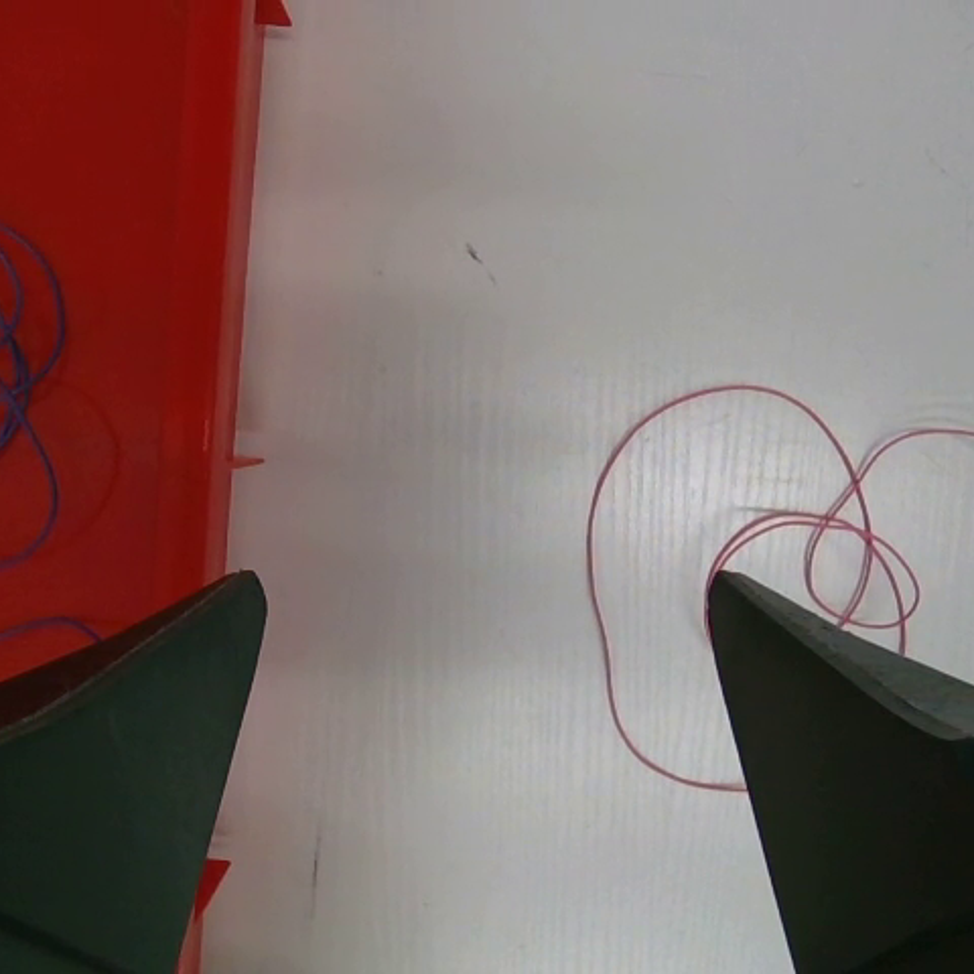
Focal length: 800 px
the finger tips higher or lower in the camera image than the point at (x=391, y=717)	higher
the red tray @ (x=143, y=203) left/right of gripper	left
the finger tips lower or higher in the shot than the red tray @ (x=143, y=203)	lower
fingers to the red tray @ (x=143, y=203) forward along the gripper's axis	169 millimetres
